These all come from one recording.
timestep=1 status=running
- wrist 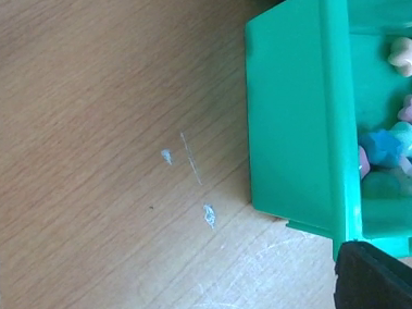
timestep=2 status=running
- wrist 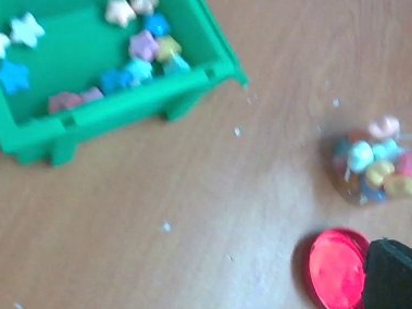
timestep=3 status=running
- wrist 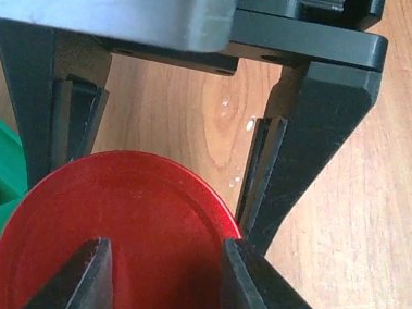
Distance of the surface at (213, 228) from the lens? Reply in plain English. The surface at (213, 228) lies at roughly 10.5 centimeters from the camera.
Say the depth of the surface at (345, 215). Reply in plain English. Seen from the camera, the surface at (345, 215) lies at a depth of 23.9 centimeters.
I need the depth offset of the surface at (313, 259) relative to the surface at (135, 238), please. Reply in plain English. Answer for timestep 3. With the surface at (135, 238) set to zero depth, the surface at (313, 259) sits at 12.5 centimeters.
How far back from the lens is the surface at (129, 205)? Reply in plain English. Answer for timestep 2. The scene depth at the surface at (129, 205) is 29.2 centimeters.
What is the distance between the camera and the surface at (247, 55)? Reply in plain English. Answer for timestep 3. The surface at (247, 55) is at a depth of 12.1 centimeters.
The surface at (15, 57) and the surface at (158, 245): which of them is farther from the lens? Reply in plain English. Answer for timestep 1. Between the surface at (15, 57) and the surface at (158, 245), the one lying at greater depth is the surface at (158, 245).
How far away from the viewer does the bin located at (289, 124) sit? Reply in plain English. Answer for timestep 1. The camera's distance to the bin located at (289, 124) comes out to 19.6 centimeters.
